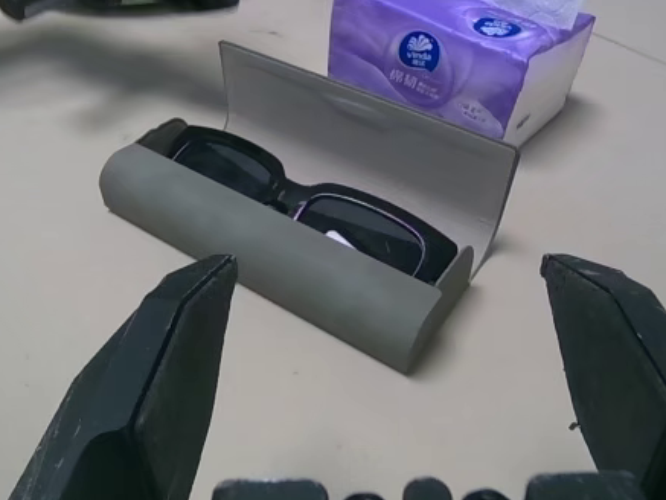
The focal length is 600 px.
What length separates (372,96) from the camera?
261mm

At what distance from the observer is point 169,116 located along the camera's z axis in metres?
0.326

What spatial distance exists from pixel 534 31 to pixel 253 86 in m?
0.141

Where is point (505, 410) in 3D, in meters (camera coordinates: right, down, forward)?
(0.058, 0.054, 0.204)

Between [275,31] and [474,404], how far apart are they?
1.037 feet

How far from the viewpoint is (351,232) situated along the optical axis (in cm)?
23.1

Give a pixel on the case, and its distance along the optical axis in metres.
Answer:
(287, 262), 0.223 metres

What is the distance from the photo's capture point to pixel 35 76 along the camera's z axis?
0.345 meters

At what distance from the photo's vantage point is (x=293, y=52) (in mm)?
401

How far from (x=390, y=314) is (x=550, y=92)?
7.53 inches

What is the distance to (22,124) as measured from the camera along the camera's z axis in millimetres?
307

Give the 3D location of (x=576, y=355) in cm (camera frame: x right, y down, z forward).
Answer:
(4.4, 1.9, 10.9)

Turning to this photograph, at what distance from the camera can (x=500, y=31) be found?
293 mm

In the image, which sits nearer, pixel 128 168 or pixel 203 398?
pixel 203 398

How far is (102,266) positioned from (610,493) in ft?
0.693

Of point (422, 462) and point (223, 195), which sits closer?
point (422, 462)

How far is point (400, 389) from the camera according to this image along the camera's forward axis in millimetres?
207

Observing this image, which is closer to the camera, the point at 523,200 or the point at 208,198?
the point at 208,198
